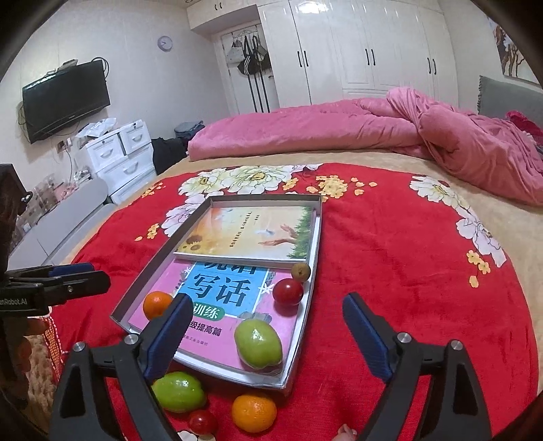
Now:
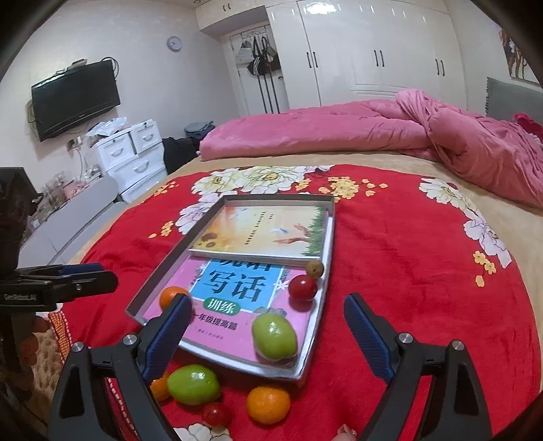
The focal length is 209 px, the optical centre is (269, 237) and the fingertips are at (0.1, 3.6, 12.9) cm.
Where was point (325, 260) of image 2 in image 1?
[312, 262]
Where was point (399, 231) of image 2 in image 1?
[390, 230]
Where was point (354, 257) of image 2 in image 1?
[342, 258]
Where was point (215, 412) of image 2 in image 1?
[200, 420]
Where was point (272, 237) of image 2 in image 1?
[257, 239]
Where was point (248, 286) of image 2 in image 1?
[232, 290]
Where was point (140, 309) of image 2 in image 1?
[125, 315]
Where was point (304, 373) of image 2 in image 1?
[290, 382]
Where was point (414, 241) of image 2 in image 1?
[405, 241]
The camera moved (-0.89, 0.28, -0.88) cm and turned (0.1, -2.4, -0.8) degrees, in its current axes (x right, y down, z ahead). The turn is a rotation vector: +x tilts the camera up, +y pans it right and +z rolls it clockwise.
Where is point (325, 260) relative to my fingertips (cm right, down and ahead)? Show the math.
Match in image 1: (312, 262)
Lens distortion: small
With the camera's turn undone = (312, 262) rotated by (-0.1, 2.4, 0.8) degrees = (321, 263)
Parallax in x = 321 - 325 = -4 px, too small to triangulate
Depth ≈ 25.7 cm
Right of the camera ≈ 7.1 cm
Down from the camera ≈ 2.8 cm
From the fingertips = (right, down, depth) - fingertips = (7.1, 2.8, 25.7) - (0.1, 3.6, 12.9) = (7.0, -0.8, 12.8) cm
Is that point where the fingertips would close? no
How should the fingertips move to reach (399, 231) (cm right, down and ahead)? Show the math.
Match in image 1: (390, 230)
Lens distortion: too large to triangulate
Depth ≈ 26.9 cm
Right of the camera ≈ 19.6 cm
Down from the camera ≈ -1.0 cm
From the fingertips = (right, down, depth) - fingertips = (19.6, -1.0, 26.9) - (0.1, 3.6, 12.9) = (19.5, -4.6, 14.0) cm
Is that point where the fingertips would close? no
